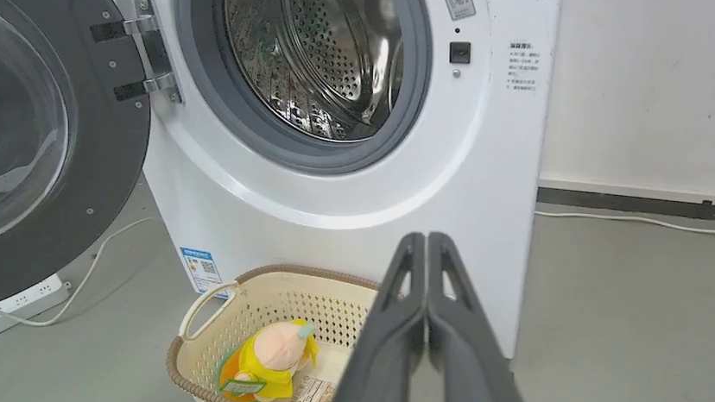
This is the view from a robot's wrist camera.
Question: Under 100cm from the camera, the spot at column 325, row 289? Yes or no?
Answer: yes

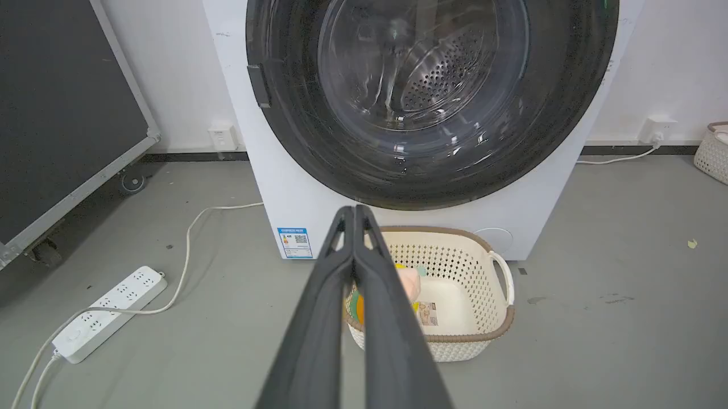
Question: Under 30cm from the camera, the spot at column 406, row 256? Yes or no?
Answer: no

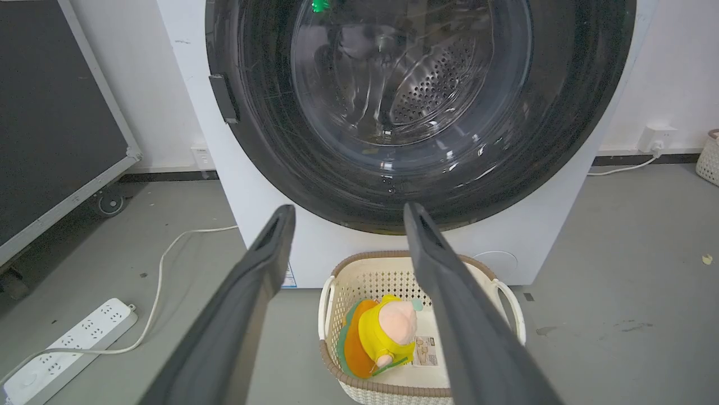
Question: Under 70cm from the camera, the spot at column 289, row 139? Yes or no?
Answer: yes

